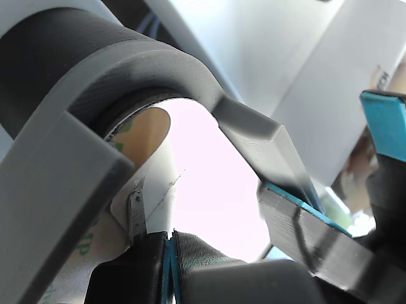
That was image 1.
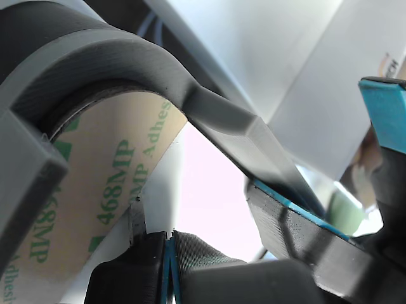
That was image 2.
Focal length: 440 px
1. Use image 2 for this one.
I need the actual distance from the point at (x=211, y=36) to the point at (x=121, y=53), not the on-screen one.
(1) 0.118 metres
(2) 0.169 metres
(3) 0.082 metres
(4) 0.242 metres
(2)
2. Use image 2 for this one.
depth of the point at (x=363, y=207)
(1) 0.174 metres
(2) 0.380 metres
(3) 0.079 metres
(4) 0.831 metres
(2)
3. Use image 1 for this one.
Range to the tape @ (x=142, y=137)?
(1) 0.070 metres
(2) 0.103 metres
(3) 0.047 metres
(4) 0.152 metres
(2)
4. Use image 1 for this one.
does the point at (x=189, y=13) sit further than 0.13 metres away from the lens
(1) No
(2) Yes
(2)
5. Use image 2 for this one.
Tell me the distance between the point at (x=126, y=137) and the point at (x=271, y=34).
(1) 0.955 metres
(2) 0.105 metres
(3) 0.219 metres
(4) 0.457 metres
(3)
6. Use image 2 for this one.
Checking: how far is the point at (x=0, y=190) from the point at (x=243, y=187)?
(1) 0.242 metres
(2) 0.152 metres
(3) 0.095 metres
(3)
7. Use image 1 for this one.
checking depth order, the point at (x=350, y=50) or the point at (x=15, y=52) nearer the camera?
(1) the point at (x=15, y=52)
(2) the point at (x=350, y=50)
(1)
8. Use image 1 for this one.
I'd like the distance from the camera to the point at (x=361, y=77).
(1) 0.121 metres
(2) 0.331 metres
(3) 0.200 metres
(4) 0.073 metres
(2)
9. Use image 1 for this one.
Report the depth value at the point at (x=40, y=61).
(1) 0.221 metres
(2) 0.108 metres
(2)
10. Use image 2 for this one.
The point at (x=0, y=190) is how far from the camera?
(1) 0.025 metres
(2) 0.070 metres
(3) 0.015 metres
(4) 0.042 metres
(2)
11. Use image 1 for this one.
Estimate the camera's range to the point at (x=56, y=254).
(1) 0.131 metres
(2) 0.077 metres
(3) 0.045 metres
(2)
